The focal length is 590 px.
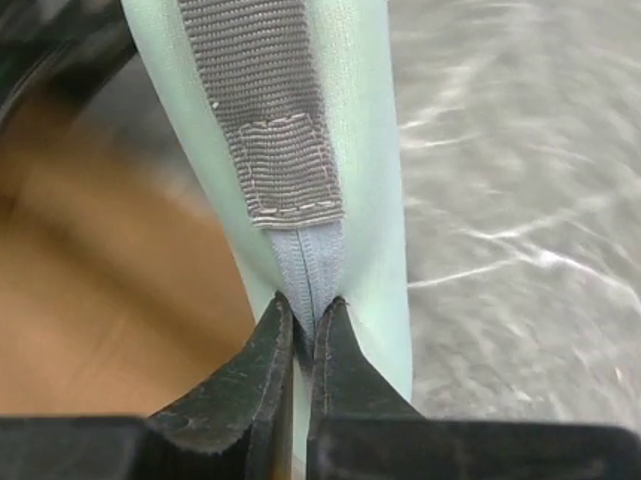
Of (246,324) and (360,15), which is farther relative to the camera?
(246,324)

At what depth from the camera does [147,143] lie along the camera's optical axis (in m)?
0.378

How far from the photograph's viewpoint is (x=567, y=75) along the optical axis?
46.7 cm

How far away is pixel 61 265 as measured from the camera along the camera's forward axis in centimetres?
29.2

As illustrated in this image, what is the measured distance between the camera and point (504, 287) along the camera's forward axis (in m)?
0.423

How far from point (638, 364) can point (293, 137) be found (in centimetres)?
42.5

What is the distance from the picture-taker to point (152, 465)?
3.8 centimetres

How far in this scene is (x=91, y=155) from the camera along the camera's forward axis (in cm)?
30.2

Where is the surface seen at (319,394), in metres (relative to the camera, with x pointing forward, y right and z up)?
(0.087, 0.000, -0.023)

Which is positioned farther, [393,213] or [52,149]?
[52,149]

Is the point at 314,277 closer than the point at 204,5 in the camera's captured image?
No

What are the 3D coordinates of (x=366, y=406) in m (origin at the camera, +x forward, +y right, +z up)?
(0.081, 0.006, -0.023)

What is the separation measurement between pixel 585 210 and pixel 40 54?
0.388 m

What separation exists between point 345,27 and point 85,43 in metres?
0.170

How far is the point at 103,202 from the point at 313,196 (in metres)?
0.205

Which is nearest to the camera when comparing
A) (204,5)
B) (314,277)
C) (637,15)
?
(204,5)

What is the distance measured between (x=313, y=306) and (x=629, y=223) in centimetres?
40.9

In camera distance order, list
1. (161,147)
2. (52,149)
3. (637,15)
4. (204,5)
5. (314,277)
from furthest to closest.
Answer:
1. (637,15)
2. (161,147)
3. (52,149)
4. (314,277)
5. (204,5)

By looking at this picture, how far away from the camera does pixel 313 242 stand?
0.127 meters

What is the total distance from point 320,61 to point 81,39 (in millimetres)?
167

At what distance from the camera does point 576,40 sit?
0.475m

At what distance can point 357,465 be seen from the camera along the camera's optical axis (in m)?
0.032

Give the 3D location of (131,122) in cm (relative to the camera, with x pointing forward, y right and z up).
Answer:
(37.8, -12.2, 7.6)
